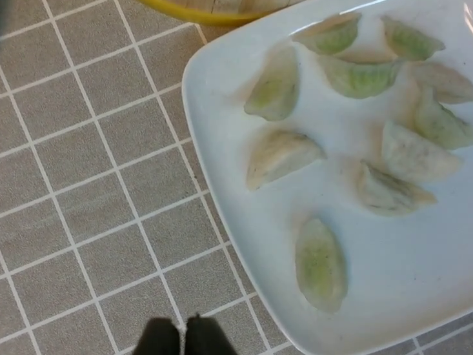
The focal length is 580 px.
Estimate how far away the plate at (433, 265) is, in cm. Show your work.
Physical size ≈ 23.8 cm
Edge pixels: (309, 0), (454, 319)
Size in the image = √((454 − 309)² + (319 − 0)²) = 350 px
Depth = focal length × physical size ÷ size in the image = 580 × 23.8 ÷ 350 = 39.4 cm
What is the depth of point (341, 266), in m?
0.384
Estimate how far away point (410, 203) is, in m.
0.387
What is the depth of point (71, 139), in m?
0.404
